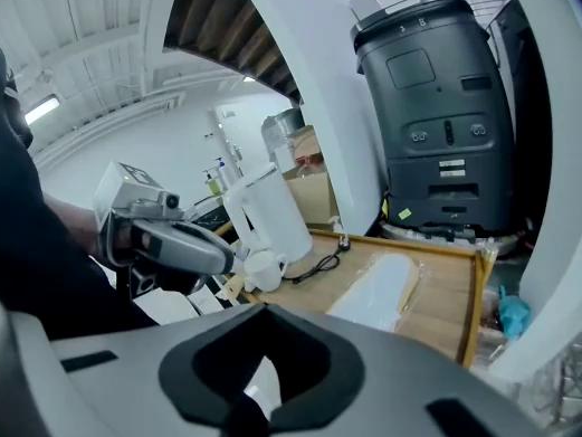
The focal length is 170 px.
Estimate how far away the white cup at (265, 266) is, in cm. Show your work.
True span ≈ 10.0 cm
Edge pixels: (265, 250), (265, 291)
Span in the image = 291 - 250 = 41 px
Depth = focal length · true span / span in the image = 170 · 10.0 / 41 = 41.5 cm
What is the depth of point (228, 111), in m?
2.990
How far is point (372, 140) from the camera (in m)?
0.832
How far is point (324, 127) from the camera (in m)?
0.642
